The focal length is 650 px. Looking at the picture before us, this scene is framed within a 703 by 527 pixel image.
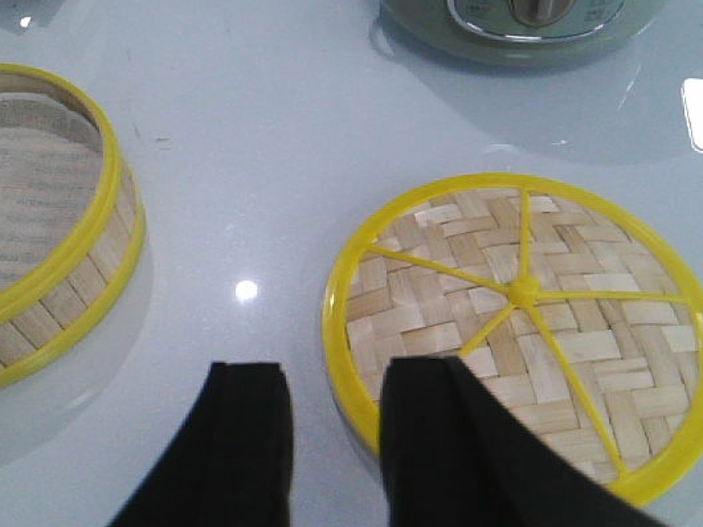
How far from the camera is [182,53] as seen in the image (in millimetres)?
538

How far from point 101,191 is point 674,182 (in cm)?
37.7

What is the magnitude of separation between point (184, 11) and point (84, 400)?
363 mm

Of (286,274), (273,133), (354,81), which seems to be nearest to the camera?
(286,274)

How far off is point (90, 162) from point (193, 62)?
5.92 inches

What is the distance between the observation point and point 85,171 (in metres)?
0.42

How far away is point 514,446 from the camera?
3.35 inches

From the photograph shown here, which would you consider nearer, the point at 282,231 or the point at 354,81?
the point at 282,231

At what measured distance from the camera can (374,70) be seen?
525mm

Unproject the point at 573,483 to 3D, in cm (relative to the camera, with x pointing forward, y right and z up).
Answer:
(7.7, 2.5, -2.5)

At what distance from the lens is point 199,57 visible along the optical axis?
1.757ft

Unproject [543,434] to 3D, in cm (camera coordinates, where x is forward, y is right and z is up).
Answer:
(33.3, 9.5, -8.4)

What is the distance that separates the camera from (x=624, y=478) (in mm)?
329

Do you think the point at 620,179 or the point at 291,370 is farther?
the point at 620,179

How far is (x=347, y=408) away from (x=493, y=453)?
0.27 m

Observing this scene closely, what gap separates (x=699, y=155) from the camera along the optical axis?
474 mm

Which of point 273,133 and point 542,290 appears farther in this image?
point 273,133

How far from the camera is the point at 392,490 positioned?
0.303 feet

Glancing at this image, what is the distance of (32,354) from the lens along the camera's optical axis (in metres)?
0.36

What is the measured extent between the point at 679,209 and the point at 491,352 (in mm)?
194

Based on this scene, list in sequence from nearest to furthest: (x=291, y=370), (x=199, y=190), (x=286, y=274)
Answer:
1. (x=291, y=370)
2. (x=286, y=274)
3. (x=199, y=190)

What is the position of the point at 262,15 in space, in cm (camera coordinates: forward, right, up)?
(56.7, -7.9, 22.0)

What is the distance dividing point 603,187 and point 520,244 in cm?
11.0
